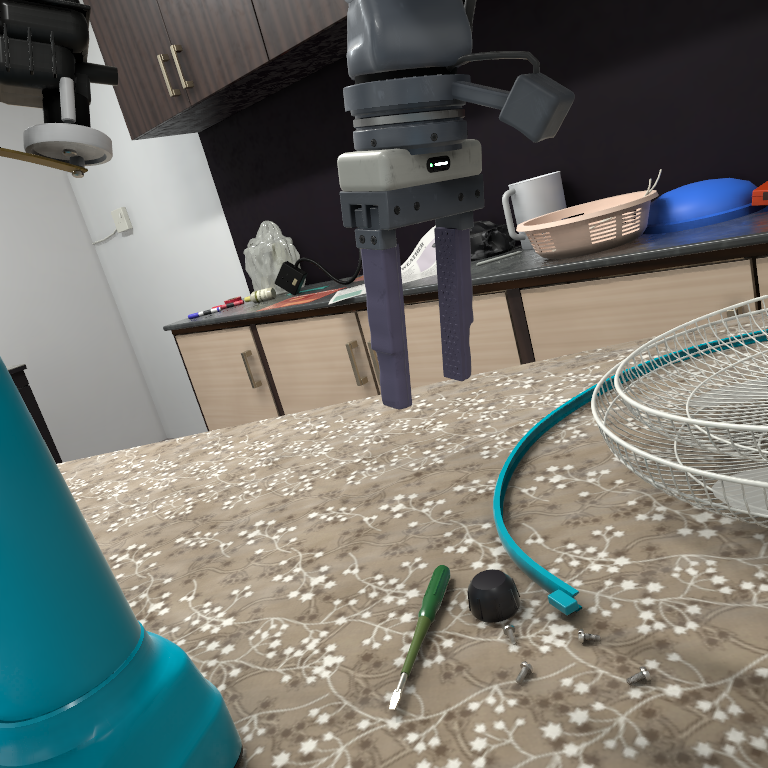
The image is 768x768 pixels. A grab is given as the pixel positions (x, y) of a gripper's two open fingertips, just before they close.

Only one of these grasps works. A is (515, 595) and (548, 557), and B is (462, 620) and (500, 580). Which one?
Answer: B

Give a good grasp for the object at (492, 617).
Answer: [[454, 613], [535, 594]]

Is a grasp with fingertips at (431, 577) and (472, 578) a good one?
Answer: No

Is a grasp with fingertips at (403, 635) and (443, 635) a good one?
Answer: Yes

